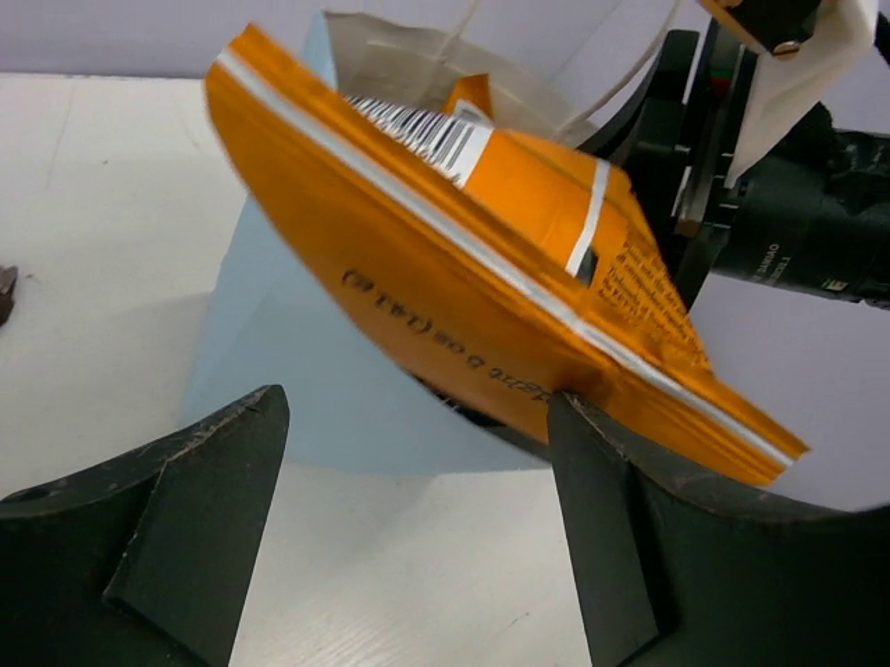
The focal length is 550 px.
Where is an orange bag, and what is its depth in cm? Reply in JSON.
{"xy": [511, 285], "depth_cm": 12.0}
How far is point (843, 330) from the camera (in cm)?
55.8
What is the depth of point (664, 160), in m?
0.164
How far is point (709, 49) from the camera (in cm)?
17.0
